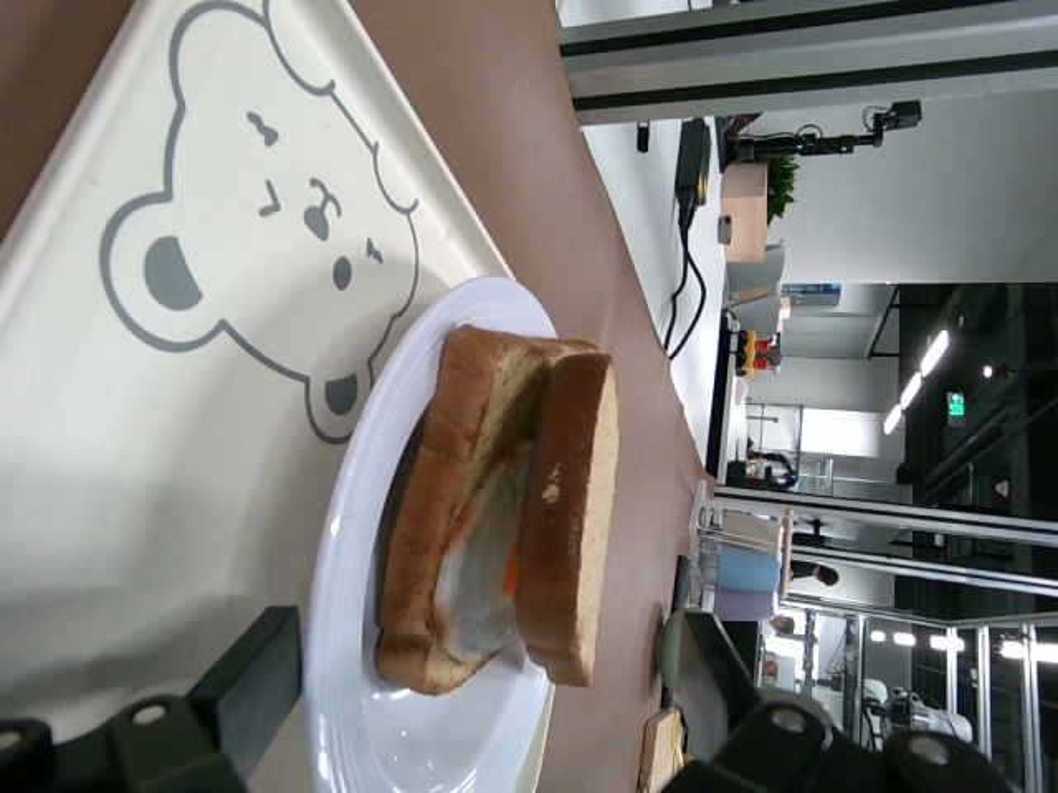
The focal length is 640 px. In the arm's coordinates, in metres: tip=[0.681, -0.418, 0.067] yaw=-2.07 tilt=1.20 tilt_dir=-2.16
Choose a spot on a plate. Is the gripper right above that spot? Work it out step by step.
Plate: pixel (356, 546)
Spot straight below the gripper: (280, 602)
Offset right in the picture ≈ -0.013 m (measured parallel to the ground, though from here the point appears right of the landing spot)
Offset up in the picture ≈ 0.028 m
Picture right, in the arm's axes = (cos(yaw), sin(yaw)) = (cos(-2.07), sin(-2.07)) = (-0.479, -0.878)
Picture up, in the arm's axes = (-sin(yaw), cos(yaw)) = (0.878, -0.479)
Move = offset right × picture right + offset up × picture up = -0.013 × (-0.479, -0.878) + 0.028 × (0.878, -0.479) = (0.031, -0.002) m
New position = tip + move = (0.681, -0.418) + (0.031, -0.002) = (0.712, -0.420) m
Distance to move = √(0.031² + (-0.002)²) = 0.031 m
Lined up (within 0.02 m)? 0.031 ≥ 0.02, so no
